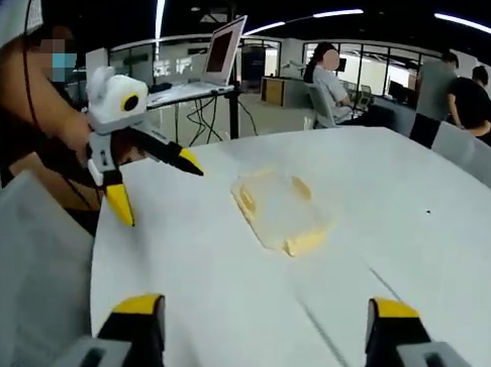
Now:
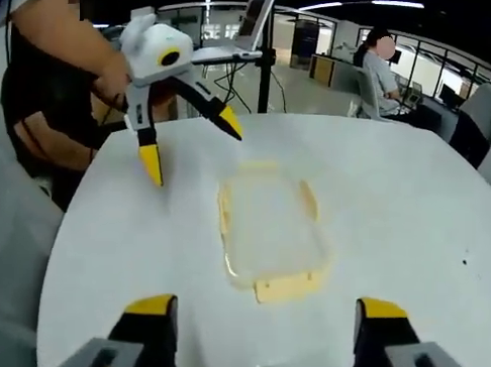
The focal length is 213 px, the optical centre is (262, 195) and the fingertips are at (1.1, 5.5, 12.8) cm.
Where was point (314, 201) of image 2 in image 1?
[307, 187]
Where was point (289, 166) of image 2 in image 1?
[278, 170]
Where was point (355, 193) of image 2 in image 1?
[333, 180]
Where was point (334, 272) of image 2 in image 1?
[335, 230]
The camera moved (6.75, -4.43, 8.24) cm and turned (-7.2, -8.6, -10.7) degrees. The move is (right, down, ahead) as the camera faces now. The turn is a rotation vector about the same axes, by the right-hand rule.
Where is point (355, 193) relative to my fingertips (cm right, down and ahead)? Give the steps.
In image 1: (333, 180)
Lens distortion: small
Corrected for the turn = (333, 180) rotated by (7.2, 8.6, 10.7) degrees = (376, 169)
Parallax in y = 169 − 193 = -24 px
Pixels from centre = 169 − 195 = -26 px
Depth = (focal length × move down − pixels from centre × move ahead) / parallax = (213 × (-4.43) − (-26) × 8.24) / (-24) = (-943.59 − (-214.24)) / (-24) = -729.35 / (-24) = 30.4 cm
Right of the camera ≈ 14.1 cm
Down from the camera ≈ -0.4 cm
Offset = (right, down, depth) − fingertips = (14.1, -0.4, 30.4) − (1.1, 5.5, 12.8) = (13.0, -5.9, 17.6) cm
Between the fingers? no
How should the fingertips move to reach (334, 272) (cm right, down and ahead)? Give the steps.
In image 1: (335, 230)
Lens distortion: too large to triangulate
Estimated depth ≈ 20.2 cm
Right of the camera ≈ 7.5 cm
Down from the camera ≈ 8.0 cm
Offset = (right, down, depth) − fingertips = (7.5, 8.0, 20.2) − (1.1, 5.5, 12.8) = (6.4, 2.5, 7.4) cm
Between the fingers? no
